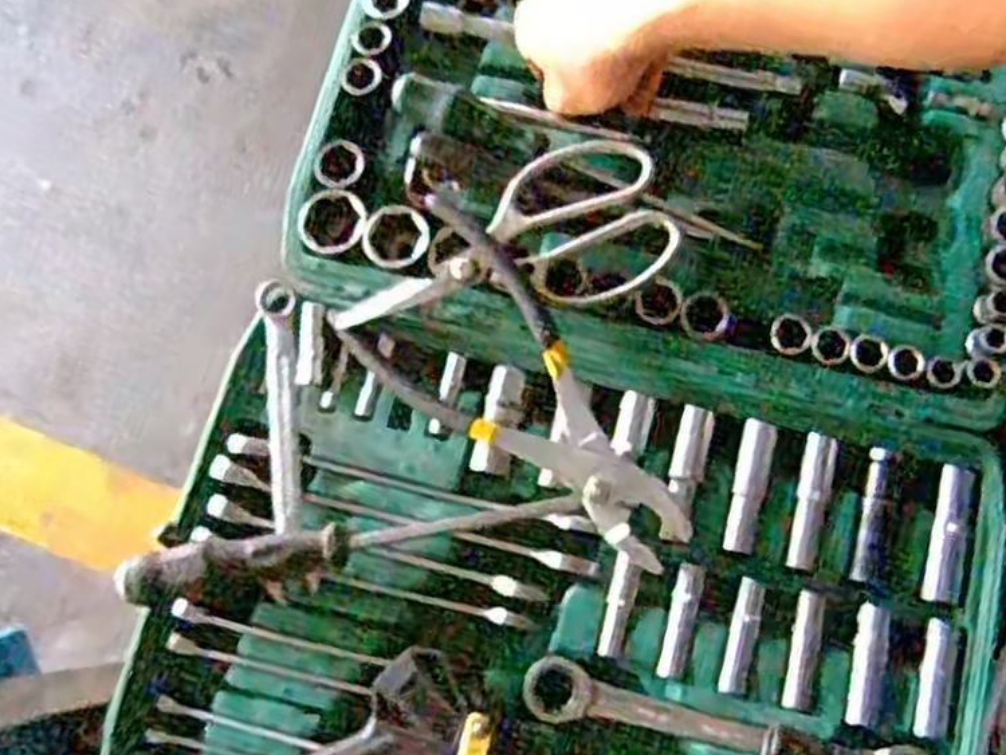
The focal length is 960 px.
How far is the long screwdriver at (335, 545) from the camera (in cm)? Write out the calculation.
Opposite edges: (119, 565), (574, 509)
Physical size across the line of sight ~ 26.0 cm
Apparent size = sqrt((574 - 119)**2 + (565 - 509)**2) = 458 px
Depth = focal length * physical size / apparent size = 960 * 26.0 / 458 = 54.5 cm
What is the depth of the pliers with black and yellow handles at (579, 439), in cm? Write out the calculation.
Opposite edges: (444, 193), (444, 532)
Physical size across the line of sight ~ 19.7 cm
Apparent size = 532 - 193 = 339 px
Depth = focal length * physical size / apparent size = 960 * 19.7 / 339 = 55.8 cm
